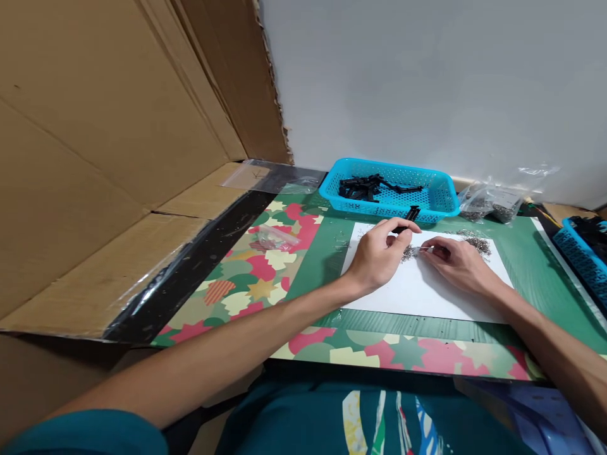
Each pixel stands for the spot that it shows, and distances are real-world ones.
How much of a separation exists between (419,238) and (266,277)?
280 mm

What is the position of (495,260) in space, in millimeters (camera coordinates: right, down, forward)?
(350, 87, 289)

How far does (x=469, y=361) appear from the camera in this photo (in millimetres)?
205

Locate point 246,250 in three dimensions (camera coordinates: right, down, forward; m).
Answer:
(-0.086, 0.050, 0.385)

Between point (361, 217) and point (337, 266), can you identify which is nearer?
point (337, 266)

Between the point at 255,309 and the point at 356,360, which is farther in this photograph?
the point at 255,309

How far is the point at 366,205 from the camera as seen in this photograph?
0.399 metres

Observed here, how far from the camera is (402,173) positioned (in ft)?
1.501

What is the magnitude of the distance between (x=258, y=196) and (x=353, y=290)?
34.6 cm

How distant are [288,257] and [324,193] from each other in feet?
0.560

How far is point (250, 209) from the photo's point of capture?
0.461m

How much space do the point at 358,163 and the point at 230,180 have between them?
11.49 inches

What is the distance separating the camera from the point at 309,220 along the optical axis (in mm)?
420

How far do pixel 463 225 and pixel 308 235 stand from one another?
334mm

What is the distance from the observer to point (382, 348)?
24.0cm

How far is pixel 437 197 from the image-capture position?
16.72 inches

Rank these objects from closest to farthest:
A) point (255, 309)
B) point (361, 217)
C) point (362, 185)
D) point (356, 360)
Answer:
point (356, 360) < point (255, 309) < point (361, 217) < point (362, 185)

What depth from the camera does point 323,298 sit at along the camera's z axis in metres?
0.239

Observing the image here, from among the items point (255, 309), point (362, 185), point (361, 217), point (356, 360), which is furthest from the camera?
point (362, 185)

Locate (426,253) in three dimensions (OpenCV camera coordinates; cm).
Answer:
(20.2, 6.1, 30.1)

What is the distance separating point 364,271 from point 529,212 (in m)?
0.501

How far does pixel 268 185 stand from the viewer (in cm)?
51.4

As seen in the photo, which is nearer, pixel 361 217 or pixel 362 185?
pixel 361 217
